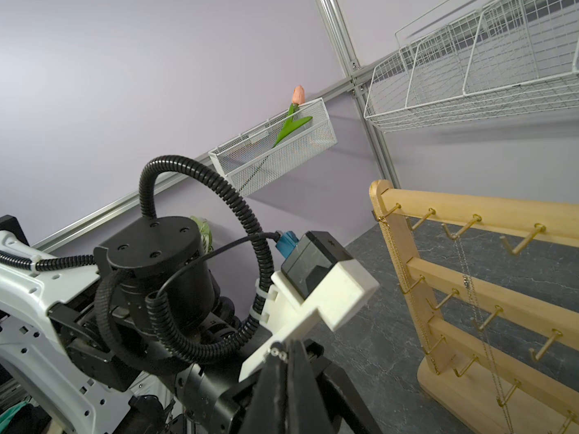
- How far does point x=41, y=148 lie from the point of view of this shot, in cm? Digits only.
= 56.0
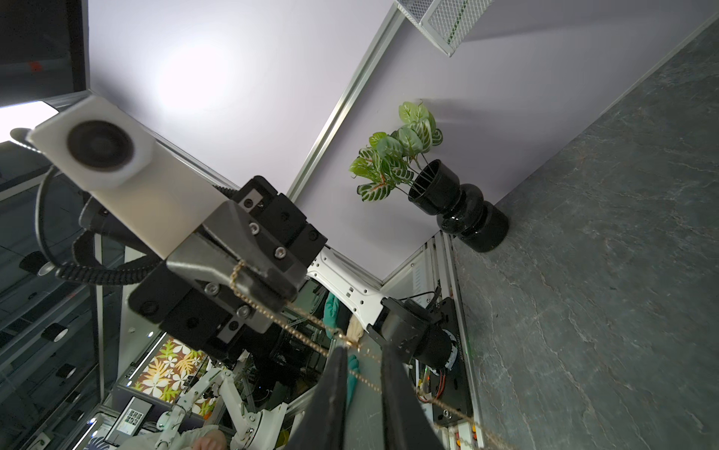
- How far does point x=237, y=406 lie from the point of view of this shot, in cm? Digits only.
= 83.1
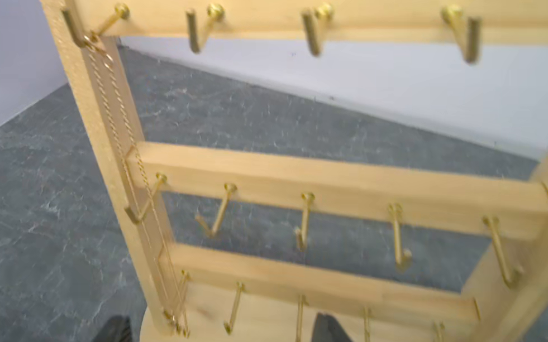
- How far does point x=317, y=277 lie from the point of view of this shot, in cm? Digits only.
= 25.8
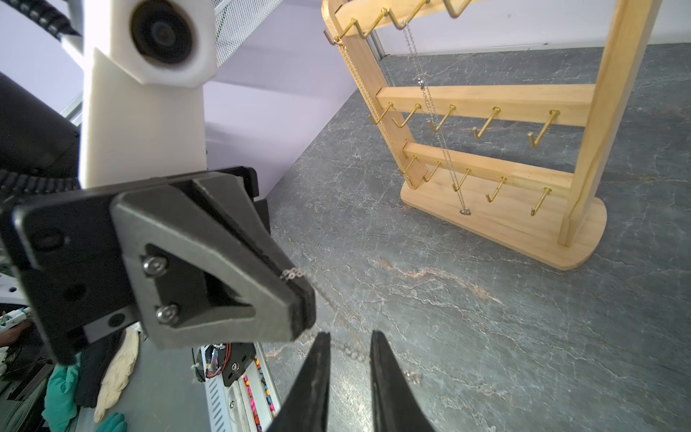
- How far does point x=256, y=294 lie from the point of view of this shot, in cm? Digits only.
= 7.4
